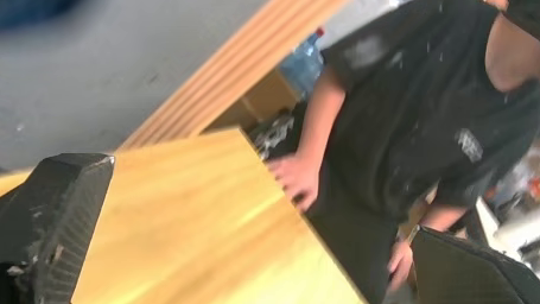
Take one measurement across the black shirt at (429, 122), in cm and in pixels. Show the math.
Physical size: about 42.1 cm
Opposite edges: (372, 23), (474, 199)
Apparent size = sqrt((474 - 372)^2 + (199 - 23)^2) = 203 px
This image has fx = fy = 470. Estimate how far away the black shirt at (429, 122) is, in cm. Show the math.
Depth = focal length * physical size / apparent size = 470 * 42.1 / 203 = 97.5 cm
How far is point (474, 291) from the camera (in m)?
0.082
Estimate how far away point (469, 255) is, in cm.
8.5
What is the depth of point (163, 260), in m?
0.339
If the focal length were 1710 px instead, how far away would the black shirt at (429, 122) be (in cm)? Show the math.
Depth = focal length * physical size / apparent size = 1710 * 42.1 / 203 = 354.6 cm
